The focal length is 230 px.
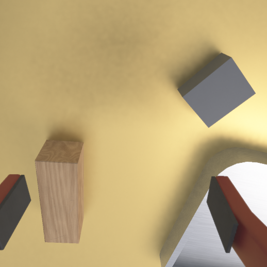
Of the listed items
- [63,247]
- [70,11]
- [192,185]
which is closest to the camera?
[70,11]

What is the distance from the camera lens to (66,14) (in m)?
0.15

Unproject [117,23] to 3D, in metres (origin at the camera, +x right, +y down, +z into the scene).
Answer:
(-0.011, -0.075, 0.159)

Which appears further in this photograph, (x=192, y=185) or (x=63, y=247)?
(x=63, y=247)

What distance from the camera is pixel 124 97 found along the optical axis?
0.606ft

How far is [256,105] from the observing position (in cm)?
19.3

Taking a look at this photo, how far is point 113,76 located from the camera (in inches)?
6.94

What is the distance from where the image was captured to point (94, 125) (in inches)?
7.70

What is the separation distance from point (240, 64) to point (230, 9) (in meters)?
0.04

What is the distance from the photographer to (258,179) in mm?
227

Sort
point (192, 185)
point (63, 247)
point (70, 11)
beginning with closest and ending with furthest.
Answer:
point (70, 11), point (192, 185), point (63, 247)

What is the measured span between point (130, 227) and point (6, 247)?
146 mm

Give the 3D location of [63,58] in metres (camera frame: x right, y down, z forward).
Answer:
(-0.051, -0.054, 0.169)

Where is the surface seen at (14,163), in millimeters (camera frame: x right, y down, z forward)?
(-109, 28, 211)

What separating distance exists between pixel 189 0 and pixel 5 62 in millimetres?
135

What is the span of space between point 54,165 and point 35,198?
0.08 metres

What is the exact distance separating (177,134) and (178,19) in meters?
0.09

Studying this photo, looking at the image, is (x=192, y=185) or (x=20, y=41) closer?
(x=20, y=41)

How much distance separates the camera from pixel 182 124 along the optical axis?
0.20m

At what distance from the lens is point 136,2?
0.505 feet

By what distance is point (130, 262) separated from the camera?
28.8 cm

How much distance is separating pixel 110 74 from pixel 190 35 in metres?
0.06
